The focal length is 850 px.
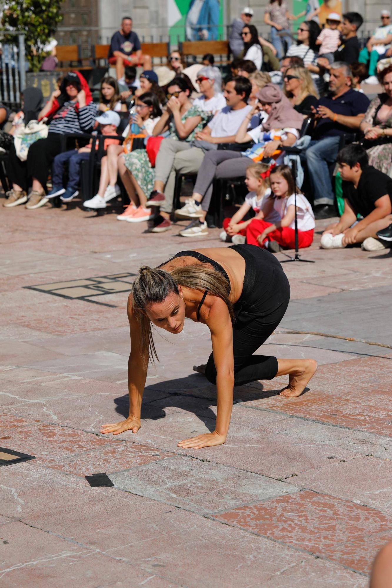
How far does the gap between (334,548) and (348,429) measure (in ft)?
4.06

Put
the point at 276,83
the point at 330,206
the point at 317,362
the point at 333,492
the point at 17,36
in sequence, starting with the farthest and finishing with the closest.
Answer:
the point at 17,36 > the point at 276,83 > the point at 330,206 > the point at 317,362 > the point at 333,492

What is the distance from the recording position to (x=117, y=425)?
415 cm

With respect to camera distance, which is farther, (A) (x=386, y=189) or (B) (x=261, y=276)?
(A) (x=386, y=189)

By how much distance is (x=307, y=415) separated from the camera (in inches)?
171

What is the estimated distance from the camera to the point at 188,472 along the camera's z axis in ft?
11.9

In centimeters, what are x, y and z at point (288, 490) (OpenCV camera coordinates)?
(37, 79, 341)

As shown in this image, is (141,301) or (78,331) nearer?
(141,301)

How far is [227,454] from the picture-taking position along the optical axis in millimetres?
3820

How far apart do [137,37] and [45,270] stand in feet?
34.3

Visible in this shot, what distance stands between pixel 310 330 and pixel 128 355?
1.31 m

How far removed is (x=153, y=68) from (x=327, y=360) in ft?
46.6

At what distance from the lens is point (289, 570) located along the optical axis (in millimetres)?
2770

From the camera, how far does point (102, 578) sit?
2.74 m

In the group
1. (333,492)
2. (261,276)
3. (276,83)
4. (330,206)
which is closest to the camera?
(333,492)

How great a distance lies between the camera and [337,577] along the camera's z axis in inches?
107

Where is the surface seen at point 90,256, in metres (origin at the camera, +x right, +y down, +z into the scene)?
(-1.09, -0.39, 8.73)

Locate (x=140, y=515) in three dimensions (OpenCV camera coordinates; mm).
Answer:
(-210, 838, 3203)

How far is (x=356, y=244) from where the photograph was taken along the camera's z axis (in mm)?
8773

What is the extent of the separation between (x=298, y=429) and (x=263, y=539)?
3.95ft

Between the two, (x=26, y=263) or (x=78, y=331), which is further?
(x=26, y=263)

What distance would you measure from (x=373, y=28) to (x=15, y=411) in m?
21.5

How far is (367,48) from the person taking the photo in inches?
655
